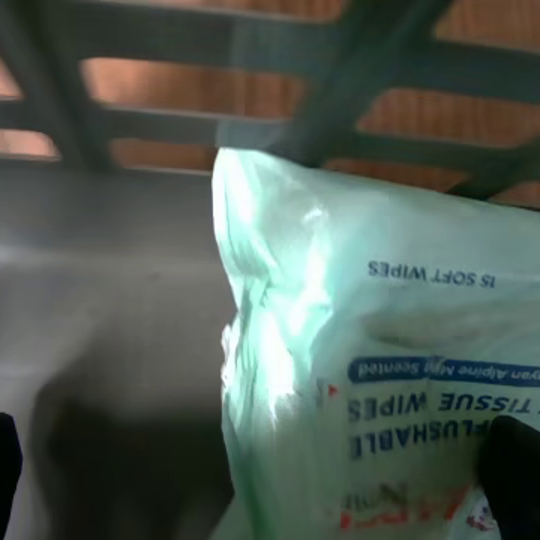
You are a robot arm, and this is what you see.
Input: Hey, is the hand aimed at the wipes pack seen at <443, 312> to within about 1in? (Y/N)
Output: N
